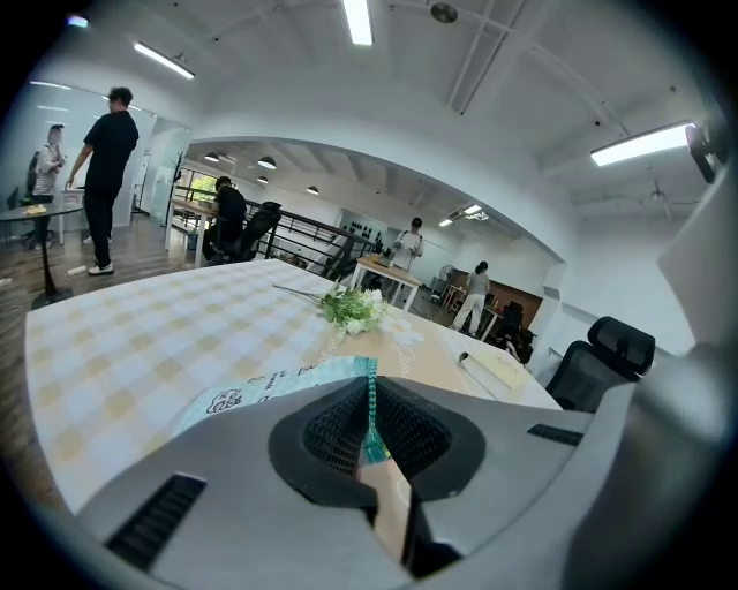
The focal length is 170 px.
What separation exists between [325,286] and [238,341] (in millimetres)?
408

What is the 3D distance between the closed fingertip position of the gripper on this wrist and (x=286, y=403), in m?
0.061

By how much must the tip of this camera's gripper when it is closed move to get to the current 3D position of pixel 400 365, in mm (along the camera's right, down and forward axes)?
(61, 97, 229)

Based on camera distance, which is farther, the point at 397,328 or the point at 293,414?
the point at 397,328

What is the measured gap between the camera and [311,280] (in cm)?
62.4

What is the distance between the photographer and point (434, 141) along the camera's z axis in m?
1.700

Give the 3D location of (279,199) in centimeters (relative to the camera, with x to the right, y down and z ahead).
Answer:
(-246.0, -263.6, 427.2)

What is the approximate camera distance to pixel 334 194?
418.5 cm

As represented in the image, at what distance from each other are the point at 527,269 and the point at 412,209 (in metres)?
3.020

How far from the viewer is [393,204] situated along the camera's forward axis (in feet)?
13.726

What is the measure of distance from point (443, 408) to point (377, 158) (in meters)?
2.514

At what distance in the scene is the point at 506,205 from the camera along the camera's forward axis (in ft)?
5.805

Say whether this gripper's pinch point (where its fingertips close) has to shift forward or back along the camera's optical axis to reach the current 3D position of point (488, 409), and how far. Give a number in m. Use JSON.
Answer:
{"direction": "back", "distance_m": 0.053}

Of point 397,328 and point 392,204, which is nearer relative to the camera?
point 397,328

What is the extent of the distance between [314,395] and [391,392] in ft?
0.134

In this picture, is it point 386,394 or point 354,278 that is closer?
point 386,394

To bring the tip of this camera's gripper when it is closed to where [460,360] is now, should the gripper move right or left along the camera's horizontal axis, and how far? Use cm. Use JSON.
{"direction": "right", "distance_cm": 24.5}

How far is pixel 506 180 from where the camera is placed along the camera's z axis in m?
1.690

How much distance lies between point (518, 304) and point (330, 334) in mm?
3572

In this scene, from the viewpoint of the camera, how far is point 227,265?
1.500 feet

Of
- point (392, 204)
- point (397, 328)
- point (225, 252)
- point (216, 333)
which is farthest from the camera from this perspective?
point (392, 204)

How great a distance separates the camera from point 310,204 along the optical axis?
4.273 m

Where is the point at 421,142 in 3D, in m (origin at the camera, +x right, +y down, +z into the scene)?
(0.682, -1.893, 1.723)

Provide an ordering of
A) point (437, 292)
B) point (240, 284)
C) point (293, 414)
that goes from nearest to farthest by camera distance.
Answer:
1. point (293, 414)
2. point (240, 284)
3. point (437, 292)

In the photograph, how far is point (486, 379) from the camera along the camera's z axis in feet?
1.142

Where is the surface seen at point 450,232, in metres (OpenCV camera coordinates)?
(2.354, -1.729, 4.505)
